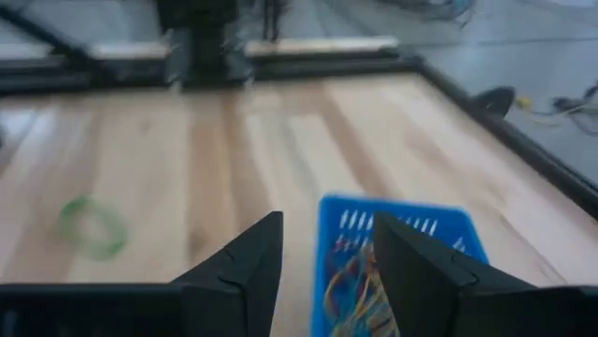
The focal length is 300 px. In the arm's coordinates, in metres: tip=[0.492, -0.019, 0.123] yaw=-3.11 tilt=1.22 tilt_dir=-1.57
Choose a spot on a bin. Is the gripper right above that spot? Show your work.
Bin: at (360, 280)
Going straight down, the gripper lands at: (305, 323)
Offset right in the picture ~ 0.047 m
Offset up in the picture ~ 0.050 m
Picture right, in the arm's axes = (cos(yaw), sin(yaw)) = (cos(-3.11), sin(-3.11)) = (-1.000, -0.032)
Picture up, in the arm's axes = (-sin(yaw), cos(yaw)) = (0.032, -1.000)
Move = offset right * picture right + offset up * picture up = 0.047 * (-1.000, -0.032) + 0.050 * (0.032, -1.000) = (-0.045, -0.052) m
Goal = tip + move = (0.492, -0.019) + (-0.045, -0.052) = (0.447, -0.071) m
Distance to move = sqrt((-0.045)**2 + (-0.052)**2) = 0.069 m
Lined up (within 0.02 m)? 0.069 >= 0.02, so no
